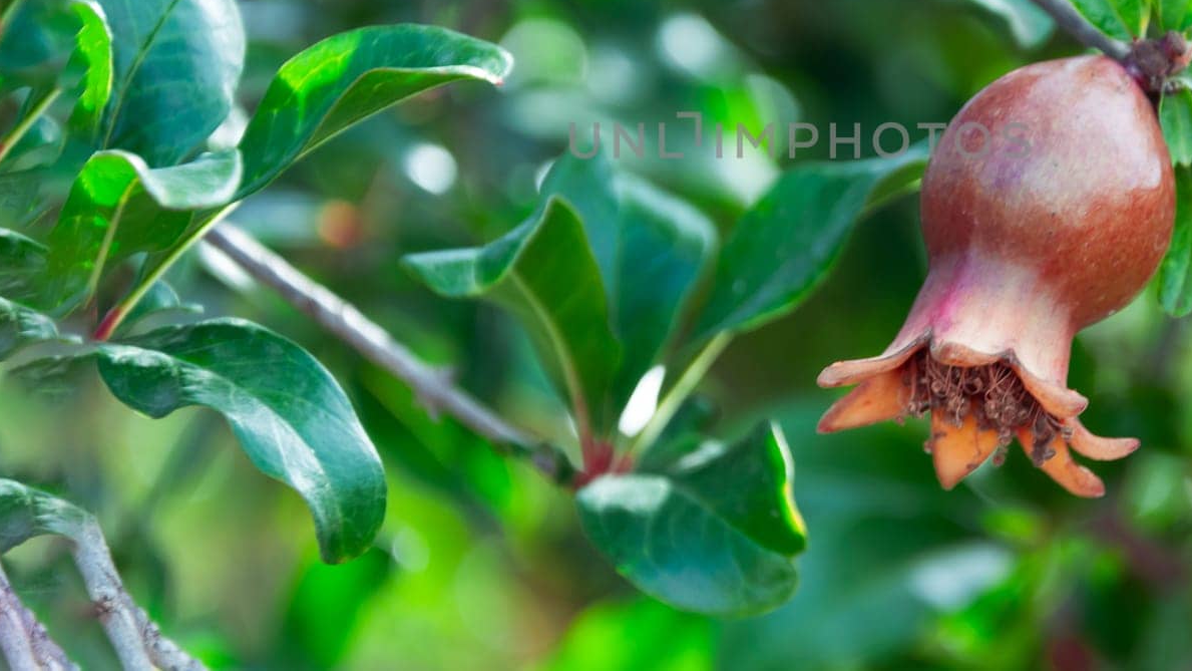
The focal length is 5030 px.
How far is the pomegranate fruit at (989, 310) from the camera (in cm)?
55.2
